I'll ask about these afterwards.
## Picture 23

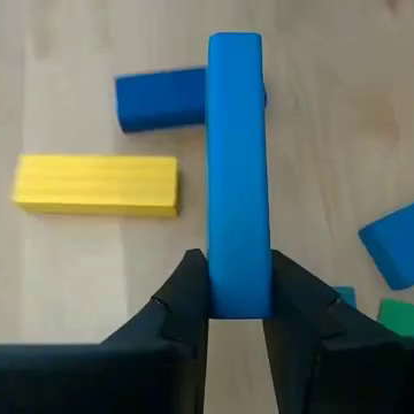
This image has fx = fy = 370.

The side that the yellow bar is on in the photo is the left.
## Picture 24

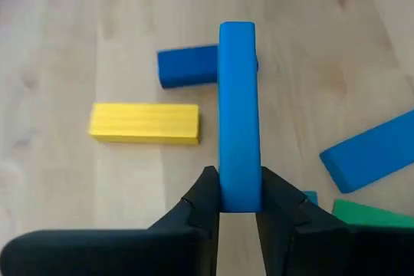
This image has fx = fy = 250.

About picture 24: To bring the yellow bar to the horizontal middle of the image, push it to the right.
